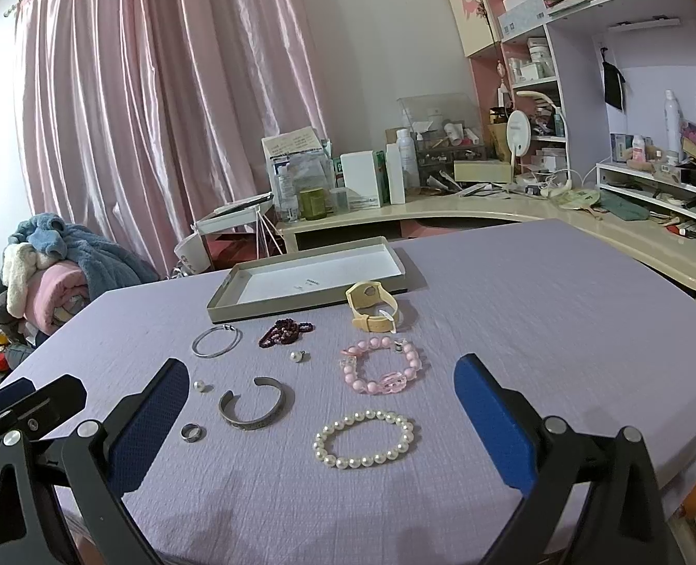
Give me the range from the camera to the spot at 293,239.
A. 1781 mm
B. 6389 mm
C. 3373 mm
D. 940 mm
D. 940 mm
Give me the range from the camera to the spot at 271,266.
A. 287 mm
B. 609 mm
B. 609 mm
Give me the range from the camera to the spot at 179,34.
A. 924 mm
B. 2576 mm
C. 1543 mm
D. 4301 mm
A. 924 mm
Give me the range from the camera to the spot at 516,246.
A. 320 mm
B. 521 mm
B. 521 mm
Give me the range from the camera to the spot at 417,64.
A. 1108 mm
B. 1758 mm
A. 1108 mm
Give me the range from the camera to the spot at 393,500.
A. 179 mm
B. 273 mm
A. 179 mm
